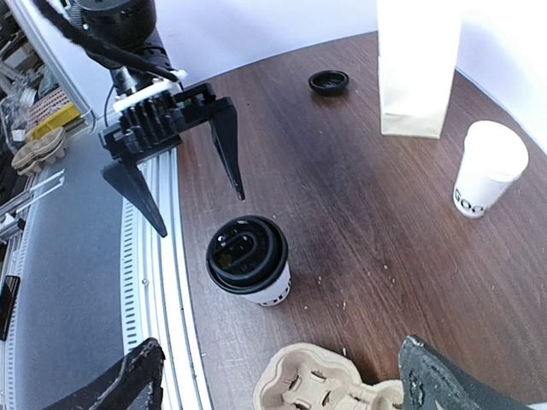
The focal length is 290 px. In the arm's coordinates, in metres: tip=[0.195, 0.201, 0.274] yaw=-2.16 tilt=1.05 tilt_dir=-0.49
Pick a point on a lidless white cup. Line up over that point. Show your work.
Lidless white cup: pixel (494, 161)
Going straight down, the gripper lands at: (320, 375)
Error right in the picture ~ 0.241 m
Error up in the picture ~ 0.196 m
Picture right, in the arm's axes = (cos(yaw), sin(yaw)) = (cos(-2.16), sin(-2.16)) = (-0.556, -0.831)
Picture up, in the arm's axes = (-sin(yaw), cos(yaw)) = (0.831, -0.556)
Move = error right * picture right + error up * picture up = 0.241 * (-0.556, -0.831) + 0.196 * (0.831, -0.556) = (0.029, -0.309) m
New position = tip + move = (0.195, 0.201) + (0.029, -0.309) = (0.224, -0.108) m
Distance to move = sqrt(0.029**2 + (-0.309)**2) = 0.310 m
Already lined up (within 0.02 m)? 0.310 >= 0.02, so no
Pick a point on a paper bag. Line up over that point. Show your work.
Paper bag: pixel (419, 30)
Going straight down, the gripper lands at: (320, 375)
Error right in the picture ~ 0.190 m
Error up in the picture ~ 0.370 m
Picture right, in the arm's axes = (cos(yaw), sin(yaw)) = (cos(-2.16), sin(-2.16)) = (-0.556, -0.831)
Picture up, in the arm's axes = (-sin(yaw), cos(yaw)) = (0.831, -0.556)
Move = error right * picture right + error up * picture up = 0.190 * (-0.556, -0.831) + 0.370 * (0.831, -0.556) = (0.202, -0.364) m
New position = tip + move = (0.195, 0.201) + (0.202, -0.364) = (0.397, -0.163) m
Distance to move = sqrt(0.202**2 + (-0.364)**2) = 0.416 m
Already lined up (within 0.02 m)? 0.416 >= 0.02, so no
